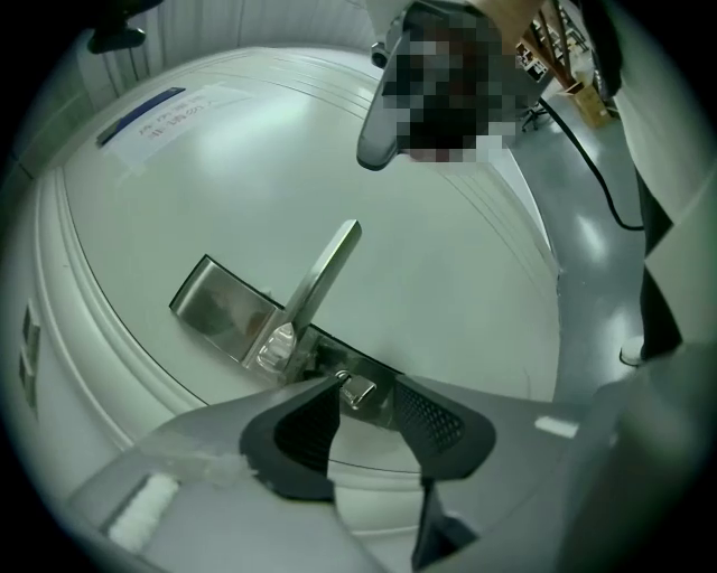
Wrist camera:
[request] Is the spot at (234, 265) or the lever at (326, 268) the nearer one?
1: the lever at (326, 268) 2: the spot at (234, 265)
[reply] 1: the lever at (326, 268)
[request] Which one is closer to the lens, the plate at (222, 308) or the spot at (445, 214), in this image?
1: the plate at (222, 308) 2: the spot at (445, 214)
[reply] 1: the plate at (222, 308)
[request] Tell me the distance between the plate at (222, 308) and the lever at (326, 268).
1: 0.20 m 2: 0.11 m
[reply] 2: 0.11 m
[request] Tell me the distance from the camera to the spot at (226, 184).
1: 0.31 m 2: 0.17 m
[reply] 2: 0.17 m
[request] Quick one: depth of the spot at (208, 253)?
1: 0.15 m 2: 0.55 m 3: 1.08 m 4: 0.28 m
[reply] 1: 0.15 m
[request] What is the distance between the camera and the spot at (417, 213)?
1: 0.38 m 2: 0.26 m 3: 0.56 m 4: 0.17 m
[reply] 2: 0.26 m
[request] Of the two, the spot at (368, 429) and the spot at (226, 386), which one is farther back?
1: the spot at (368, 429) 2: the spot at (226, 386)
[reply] 1: the spot at (368, 429)
